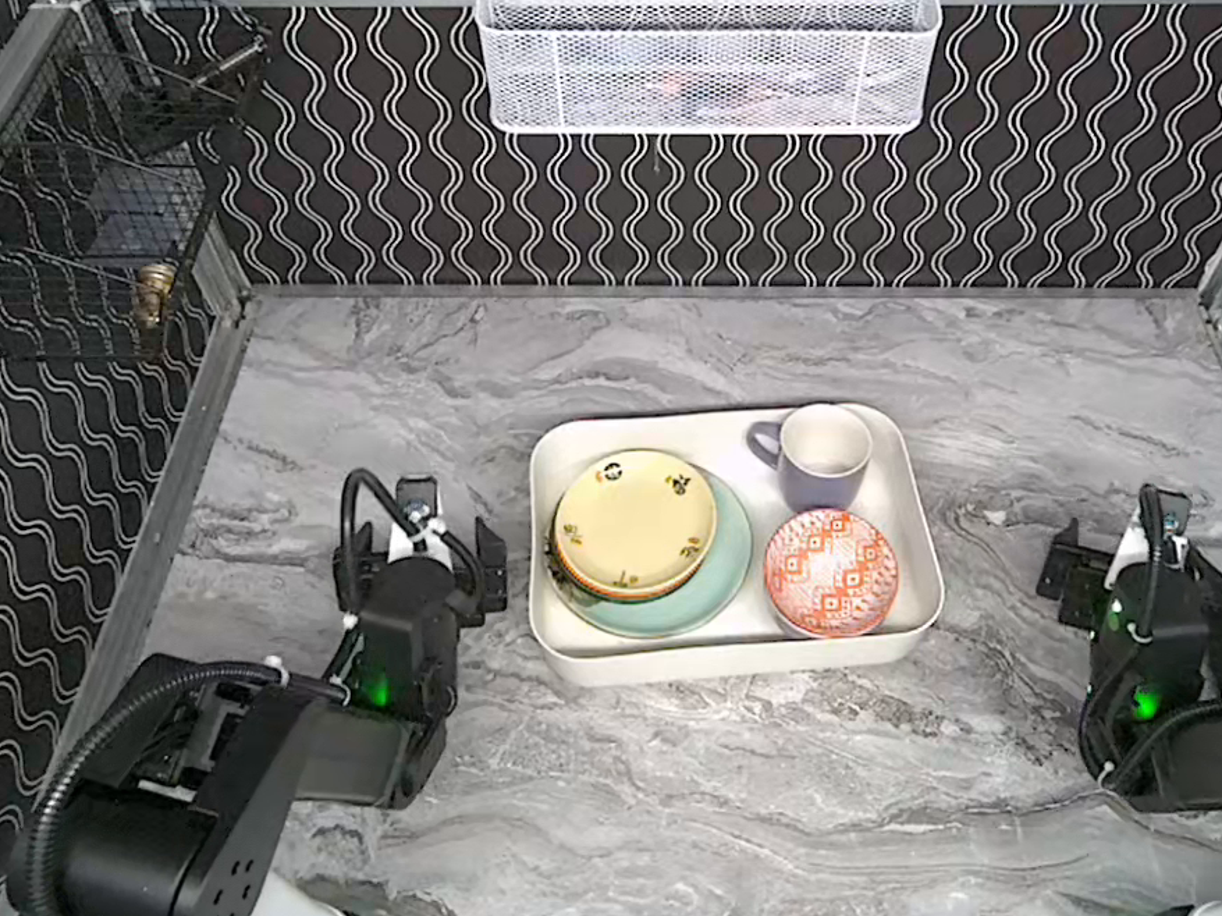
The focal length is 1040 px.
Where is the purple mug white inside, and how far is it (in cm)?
(821, 453), 105.1 cm
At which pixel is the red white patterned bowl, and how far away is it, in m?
(830, 571), 0.948 m
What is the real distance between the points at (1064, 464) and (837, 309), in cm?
30.6
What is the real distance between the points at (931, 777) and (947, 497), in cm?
28.4
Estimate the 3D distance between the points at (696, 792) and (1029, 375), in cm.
59.7
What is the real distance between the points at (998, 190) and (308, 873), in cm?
95.9
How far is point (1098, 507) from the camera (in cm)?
104.4
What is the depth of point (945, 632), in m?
0.959
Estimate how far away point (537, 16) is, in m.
0.952
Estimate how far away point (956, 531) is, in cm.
102.8
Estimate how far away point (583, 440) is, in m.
1.012
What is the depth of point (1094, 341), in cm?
119.0
